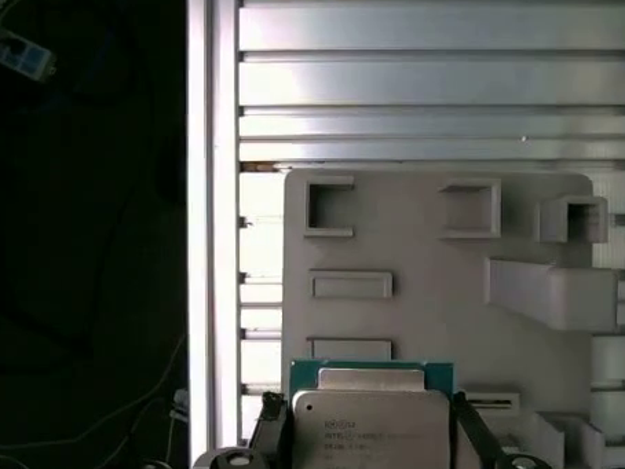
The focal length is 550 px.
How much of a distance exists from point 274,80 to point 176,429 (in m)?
1.045

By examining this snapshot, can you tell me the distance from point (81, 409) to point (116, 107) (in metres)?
0.685

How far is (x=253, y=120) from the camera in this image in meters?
0.395

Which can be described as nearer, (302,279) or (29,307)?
(302,279)

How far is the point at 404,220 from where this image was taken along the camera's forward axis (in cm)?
38.2

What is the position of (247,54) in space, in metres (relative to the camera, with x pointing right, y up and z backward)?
(-0.047, 0.131, -0.398)

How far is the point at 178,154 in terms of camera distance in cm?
123.5

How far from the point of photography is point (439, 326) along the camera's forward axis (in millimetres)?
380

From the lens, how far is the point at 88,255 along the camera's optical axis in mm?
1239

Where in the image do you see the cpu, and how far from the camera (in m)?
(371, 458), 0.142 m

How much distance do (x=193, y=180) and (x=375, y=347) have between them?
17.4cm

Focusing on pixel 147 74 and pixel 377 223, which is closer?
pixel 377 223

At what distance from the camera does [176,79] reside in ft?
4.051

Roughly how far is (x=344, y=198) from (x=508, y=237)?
0.119 m

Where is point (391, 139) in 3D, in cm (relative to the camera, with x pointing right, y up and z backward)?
(5.7, 6.8, -39.1)

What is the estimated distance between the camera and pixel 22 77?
1.244 m

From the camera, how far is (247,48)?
0.395m
